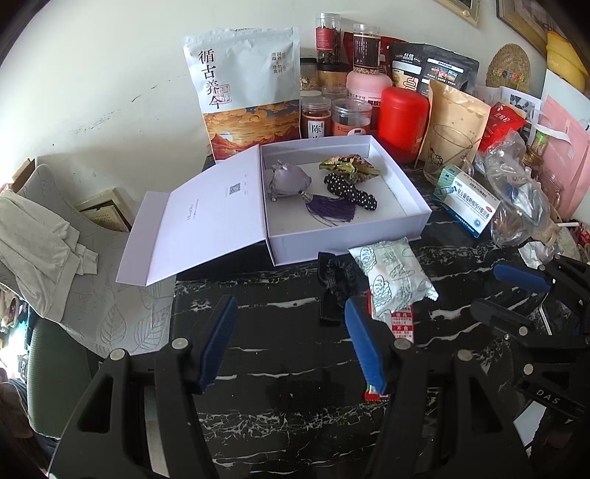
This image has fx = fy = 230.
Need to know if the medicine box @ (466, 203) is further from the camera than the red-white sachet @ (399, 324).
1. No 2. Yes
2.
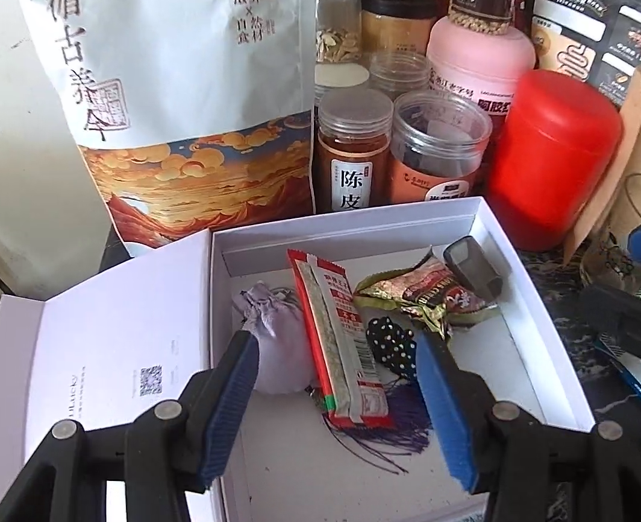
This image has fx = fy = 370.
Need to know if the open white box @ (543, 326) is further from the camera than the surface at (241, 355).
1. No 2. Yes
2.
